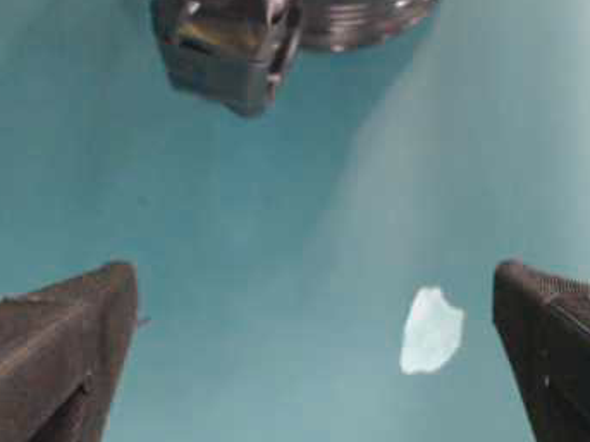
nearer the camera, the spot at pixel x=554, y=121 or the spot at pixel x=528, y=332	the spot at pixel x=528, y=332
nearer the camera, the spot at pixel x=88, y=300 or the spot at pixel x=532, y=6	the spot at pixel x=88, y=300
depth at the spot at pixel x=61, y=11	240 millimetres
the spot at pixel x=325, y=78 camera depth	237 millimetres
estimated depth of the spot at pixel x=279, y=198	231 millimetres
